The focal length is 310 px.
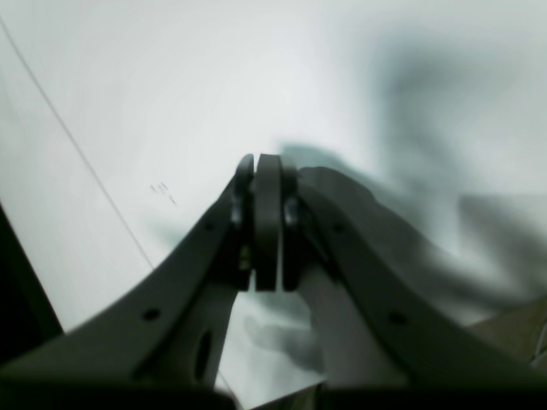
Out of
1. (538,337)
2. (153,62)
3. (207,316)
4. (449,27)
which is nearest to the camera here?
(207,316)

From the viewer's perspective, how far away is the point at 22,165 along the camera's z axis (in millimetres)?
187

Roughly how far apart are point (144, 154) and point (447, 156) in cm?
13.2

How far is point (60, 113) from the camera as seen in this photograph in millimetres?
169

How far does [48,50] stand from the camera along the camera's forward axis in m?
0.164

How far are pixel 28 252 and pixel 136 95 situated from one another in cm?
13.5

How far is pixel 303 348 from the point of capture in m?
0.143

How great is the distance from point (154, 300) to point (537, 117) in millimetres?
123

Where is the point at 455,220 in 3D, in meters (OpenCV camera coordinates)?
(0.065, 0.006, 0.112)

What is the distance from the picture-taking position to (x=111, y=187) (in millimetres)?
165

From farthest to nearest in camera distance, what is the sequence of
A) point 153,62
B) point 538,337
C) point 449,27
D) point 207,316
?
point 538,337, point 153,62, point 449,27, point 207,316

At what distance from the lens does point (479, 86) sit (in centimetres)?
10.2

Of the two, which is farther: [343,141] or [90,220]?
[90,220]

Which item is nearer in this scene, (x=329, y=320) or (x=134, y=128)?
(x=329, y=320)

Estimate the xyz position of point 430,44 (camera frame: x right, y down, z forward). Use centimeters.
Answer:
(5.3, -5.4, 10.5)

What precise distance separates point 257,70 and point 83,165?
0.364 ft

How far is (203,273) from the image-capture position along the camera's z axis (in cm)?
6.9

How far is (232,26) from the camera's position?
127mm

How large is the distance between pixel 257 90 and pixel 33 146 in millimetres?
144

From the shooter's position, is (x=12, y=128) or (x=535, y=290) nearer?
(x=535, y=290)

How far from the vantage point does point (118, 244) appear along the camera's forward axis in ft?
0.560

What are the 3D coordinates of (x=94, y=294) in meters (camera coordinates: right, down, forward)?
(-0.107, 0.053, 0.185)
